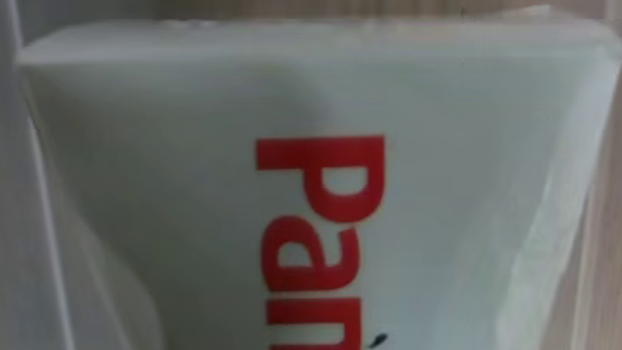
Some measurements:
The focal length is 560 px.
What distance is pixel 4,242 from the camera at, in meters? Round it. 0.22
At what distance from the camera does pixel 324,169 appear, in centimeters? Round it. 5
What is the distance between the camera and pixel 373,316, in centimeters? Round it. 6
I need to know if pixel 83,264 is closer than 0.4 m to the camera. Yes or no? yes
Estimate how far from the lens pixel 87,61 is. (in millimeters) 54
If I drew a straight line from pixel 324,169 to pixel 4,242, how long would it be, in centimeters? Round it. 20
